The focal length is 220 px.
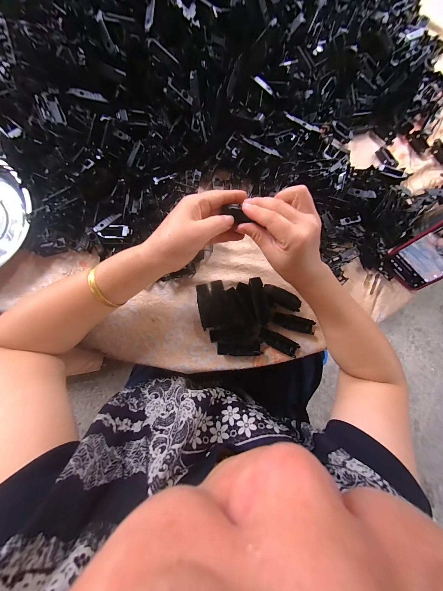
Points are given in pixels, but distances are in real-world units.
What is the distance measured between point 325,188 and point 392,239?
14.0 cm

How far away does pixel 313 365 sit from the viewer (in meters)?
0.464

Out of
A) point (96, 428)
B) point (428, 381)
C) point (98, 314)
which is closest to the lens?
point (96, 428)

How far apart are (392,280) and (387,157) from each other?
0.713ft

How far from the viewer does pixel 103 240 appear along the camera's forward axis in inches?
12.52

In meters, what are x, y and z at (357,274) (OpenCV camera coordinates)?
(0.231, -0.036, 0.377)

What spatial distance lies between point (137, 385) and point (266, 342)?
194 millimetres

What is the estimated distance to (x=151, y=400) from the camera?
29.6 cm

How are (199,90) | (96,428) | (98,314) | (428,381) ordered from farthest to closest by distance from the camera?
(428,381), (199,90), (98,314), (96,428)

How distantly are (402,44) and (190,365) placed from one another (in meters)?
0.633

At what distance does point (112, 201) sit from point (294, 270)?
0.272m

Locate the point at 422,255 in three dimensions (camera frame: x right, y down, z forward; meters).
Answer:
(0.312, -0.062, 0.345)

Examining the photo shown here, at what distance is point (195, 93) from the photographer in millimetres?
313

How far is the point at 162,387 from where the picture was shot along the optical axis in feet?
1.044

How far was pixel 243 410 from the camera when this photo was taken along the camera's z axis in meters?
0.301

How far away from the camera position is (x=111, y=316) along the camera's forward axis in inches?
12.69

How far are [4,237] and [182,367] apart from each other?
12.63 inches

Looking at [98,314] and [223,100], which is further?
[223,100]

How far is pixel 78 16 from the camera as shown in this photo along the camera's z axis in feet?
0.881

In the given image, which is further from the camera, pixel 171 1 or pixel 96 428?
pixel 171 1

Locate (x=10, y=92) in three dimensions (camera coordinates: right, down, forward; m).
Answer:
(-0.259, -0.249, 0.272)

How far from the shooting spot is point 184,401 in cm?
27.1

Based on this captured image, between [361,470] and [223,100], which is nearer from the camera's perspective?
[361,470]
